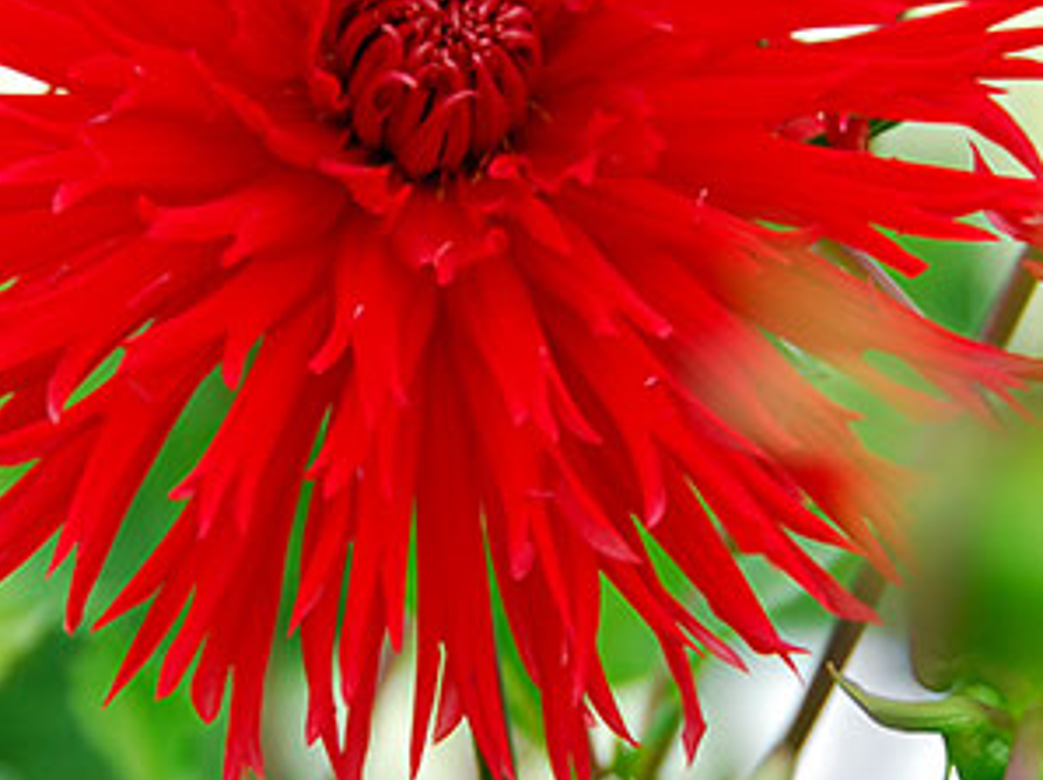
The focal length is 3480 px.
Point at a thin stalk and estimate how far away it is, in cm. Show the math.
Pixel: (827, 669)
Endpoints: (782, 757), (876, 571)
Span in pixels = √((876 − 782)² + (757 − 571)²) = 208 px
Actual span ≈ 2.5 cm
Depth = focal length × actual span / span in pixels = 3480 × 2.5 / 208 = 41.8 cm
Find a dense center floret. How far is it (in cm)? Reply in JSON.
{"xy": [432, 50], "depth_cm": 44.0}
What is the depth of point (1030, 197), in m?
0.400
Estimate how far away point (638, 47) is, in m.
0.425
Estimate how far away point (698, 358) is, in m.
0.397
